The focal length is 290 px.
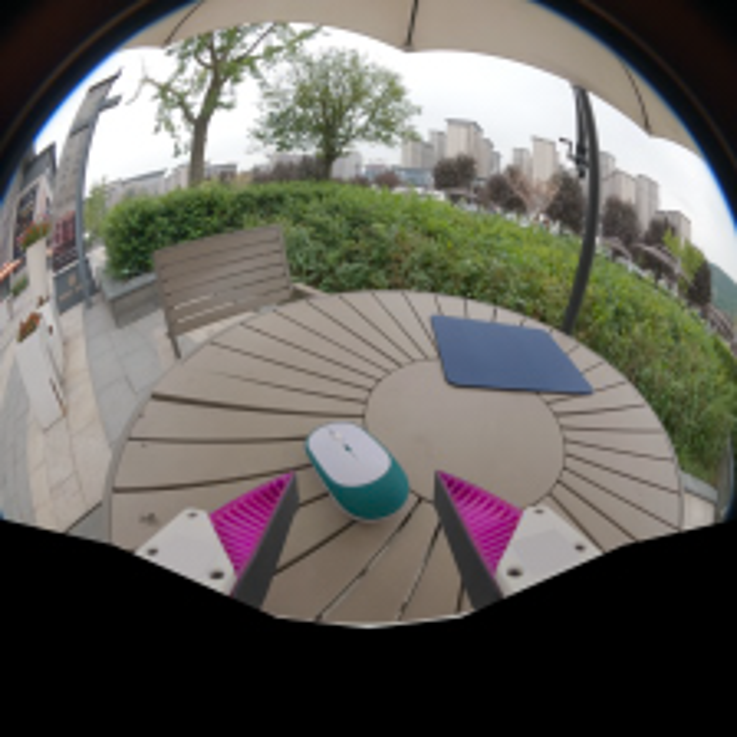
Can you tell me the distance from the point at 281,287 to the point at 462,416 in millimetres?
837

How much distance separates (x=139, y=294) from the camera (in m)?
1.95

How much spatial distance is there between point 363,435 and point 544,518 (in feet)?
0.55

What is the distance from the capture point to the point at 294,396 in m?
0.31

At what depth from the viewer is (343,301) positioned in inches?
21.95

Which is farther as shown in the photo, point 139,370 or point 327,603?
point 139,370

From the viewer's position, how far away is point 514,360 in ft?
1.32

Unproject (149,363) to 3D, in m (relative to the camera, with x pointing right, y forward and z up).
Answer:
(-1.477, 1.518, 0.027)

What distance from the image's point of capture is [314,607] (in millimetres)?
135

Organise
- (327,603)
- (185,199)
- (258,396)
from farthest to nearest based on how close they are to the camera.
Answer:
(185,199) > (258,396) > (327,603)

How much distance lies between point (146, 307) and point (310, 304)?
2.55m

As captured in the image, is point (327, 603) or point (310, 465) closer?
point (327, 603)

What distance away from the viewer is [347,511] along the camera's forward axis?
0.618ft

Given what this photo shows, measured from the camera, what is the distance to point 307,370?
0.35m

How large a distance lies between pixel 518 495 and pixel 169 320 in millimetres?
917

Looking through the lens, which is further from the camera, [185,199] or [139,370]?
[185,199]

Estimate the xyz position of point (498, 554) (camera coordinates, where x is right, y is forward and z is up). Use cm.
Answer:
(4.4, 7.4, -6.3)

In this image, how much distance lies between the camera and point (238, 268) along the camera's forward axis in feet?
2.73

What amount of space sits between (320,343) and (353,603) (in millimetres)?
336

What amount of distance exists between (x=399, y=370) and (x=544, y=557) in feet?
1.02

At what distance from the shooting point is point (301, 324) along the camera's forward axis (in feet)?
1.51

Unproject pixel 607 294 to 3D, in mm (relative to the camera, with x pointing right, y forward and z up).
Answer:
(1385, 1189, 425)

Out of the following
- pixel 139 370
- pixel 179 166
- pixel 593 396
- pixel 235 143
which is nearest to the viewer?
pixel 593 396
